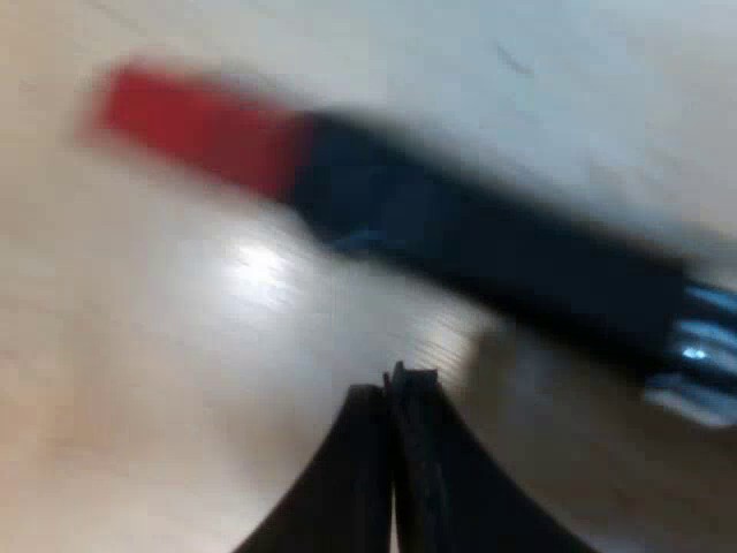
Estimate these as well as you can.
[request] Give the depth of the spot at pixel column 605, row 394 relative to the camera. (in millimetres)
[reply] ~134 mm
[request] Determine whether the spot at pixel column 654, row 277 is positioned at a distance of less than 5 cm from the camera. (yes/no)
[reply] no
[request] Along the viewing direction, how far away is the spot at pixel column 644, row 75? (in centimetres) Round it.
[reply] ~13 cm
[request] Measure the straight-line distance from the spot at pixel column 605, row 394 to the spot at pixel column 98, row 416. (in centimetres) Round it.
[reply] ~12 cm
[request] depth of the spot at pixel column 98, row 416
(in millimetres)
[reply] ~181 mm
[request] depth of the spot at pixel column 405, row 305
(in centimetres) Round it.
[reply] ~15 cm
